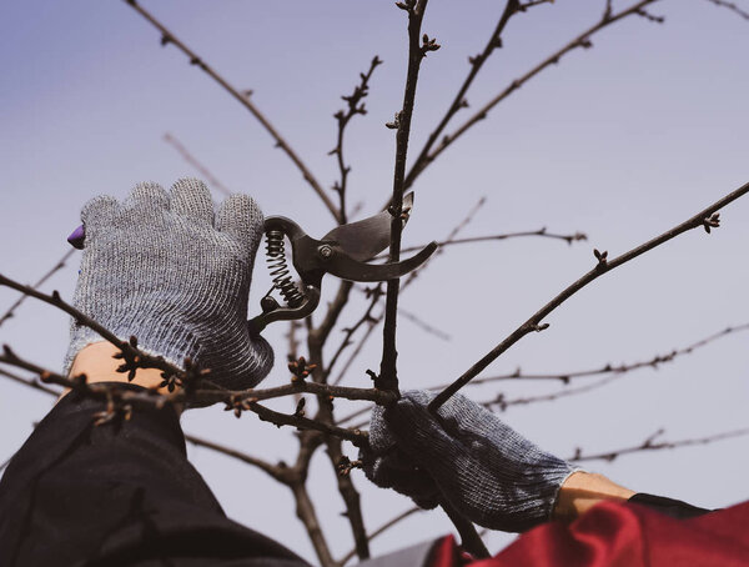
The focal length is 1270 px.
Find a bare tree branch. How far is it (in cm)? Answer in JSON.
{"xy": [506, 236], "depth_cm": 103.8}
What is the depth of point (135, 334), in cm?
71.8
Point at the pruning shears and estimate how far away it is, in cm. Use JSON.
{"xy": [320, 261], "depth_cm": 75.1}
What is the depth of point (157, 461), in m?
0.587
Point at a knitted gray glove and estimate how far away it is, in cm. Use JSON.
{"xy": [463, 461], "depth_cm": 70.6}
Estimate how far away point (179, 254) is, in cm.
78.1
